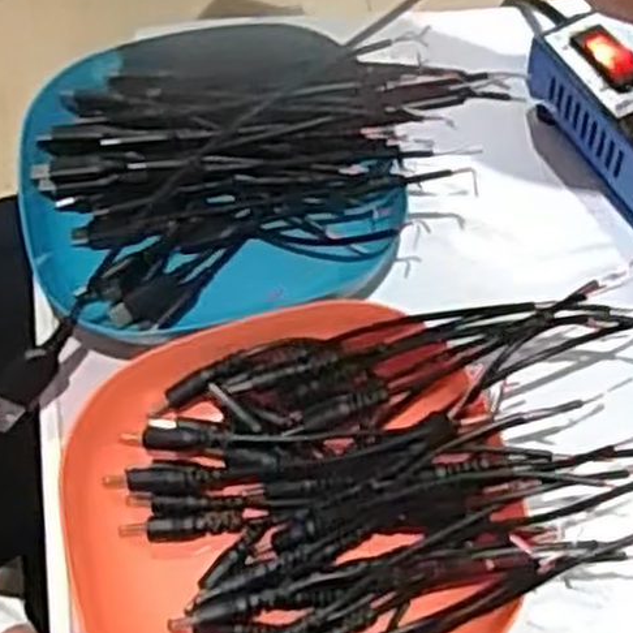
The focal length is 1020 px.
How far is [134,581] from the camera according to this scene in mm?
347

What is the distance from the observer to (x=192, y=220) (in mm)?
405

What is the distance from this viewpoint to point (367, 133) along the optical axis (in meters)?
0.396

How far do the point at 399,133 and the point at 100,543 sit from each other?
0.185 meters

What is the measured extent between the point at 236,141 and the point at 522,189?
0.119 meters

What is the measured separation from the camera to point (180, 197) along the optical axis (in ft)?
1.325

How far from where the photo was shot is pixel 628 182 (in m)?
0.390

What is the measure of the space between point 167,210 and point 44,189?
47 millimetres

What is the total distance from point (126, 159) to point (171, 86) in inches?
1.50

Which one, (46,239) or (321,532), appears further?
(46,239)

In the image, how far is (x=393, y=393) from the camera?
1.157 feet

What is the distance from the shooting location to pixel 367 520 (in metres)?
0.335

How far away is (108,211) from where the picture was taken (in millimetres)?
407

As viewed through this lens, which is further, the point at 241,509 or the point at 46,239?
the point at 46,239

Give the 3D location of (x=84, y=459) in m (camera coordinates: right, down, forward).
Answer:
(-0.078, 0.049, 0.358)

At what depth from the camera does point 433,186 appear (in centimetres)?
41.6

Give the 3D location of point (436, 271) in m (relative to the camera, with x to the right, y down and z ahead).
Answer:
(0.048, -0.018, 0.404)

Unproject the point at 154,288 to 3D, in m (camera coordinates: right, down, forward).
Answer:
(-0.060, -0.011, 0.393)

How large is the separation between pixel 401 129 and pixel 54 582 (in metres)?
0.205

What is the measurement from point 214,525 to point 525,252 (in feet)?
0.529
